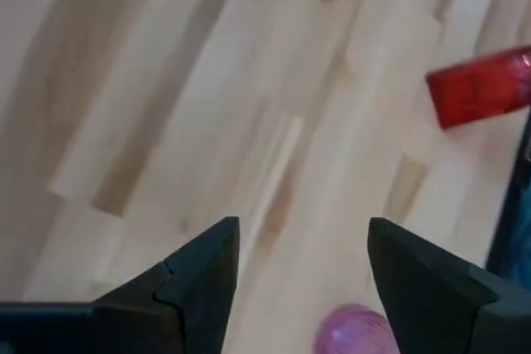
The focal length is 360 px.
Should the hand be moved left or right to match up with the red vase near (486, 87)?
right
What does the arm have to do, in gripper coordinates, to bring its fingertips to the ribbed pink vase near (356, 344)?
Right by 45 mm / down by 141 mm / forward by 95 mm.
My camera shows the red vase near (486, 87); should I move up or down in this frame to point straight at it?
up
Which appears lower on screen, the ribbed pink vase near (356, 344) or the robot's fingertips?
The ribbed pink vase near (356, 344).
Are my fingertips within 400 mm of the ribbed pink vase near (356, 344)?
Yes.
